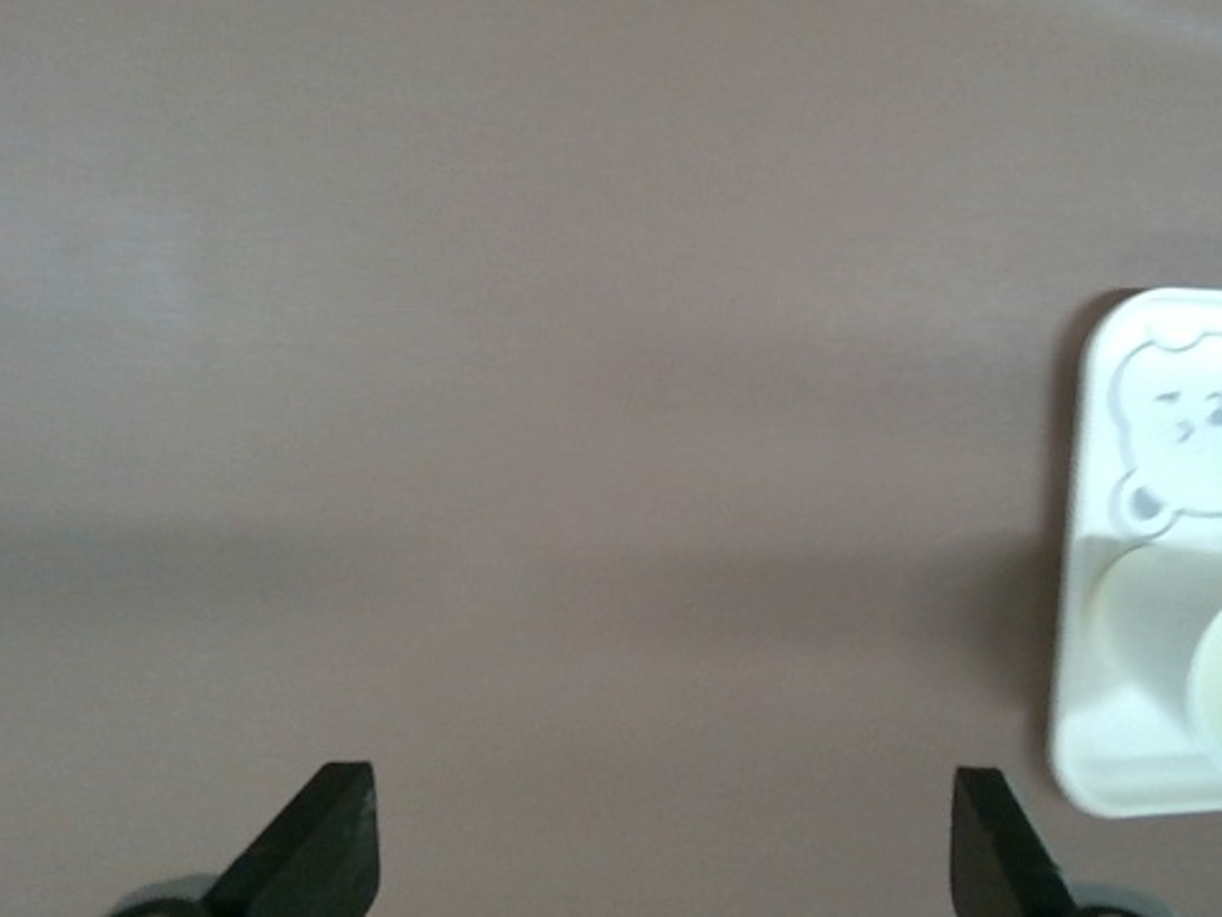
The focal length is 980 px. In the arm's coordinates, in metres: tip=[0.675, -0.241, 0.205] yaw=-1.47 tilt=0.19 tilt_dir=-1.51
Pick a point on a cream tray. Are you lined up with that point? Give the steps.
Cream tray: at (1122, 771)
Spot straight below the gripper: (595, 566)
Error right in the picture ≈ 0.219 m
Error up in the picture ≈ -0.102 m
Picture right, in the arm's axes = (cos(yaw), sin(yaw)) = (cos(-1.47), sin(-1.47)) = (0.101, -0.995)
Picture up, in the arm's axes = (-sin(yaw), cos(yaw)) = (0.995, 0.101)
Move = error right × picture right + error up × picture up = 0.219 × (0.101, -0.995) + (-0.102) × (0.995, 0.101) = (-0.079, -0.228) m
New position = tip + move = (0.675, -0.241) + (-0.079, -0.228) = (0.596, -0.469) m
Distance to move = √((-0.079)² + (-0.228)²) = 0.241 m
Lined up (within 0.02 m)? 0.241 ≥ 0.02, so no
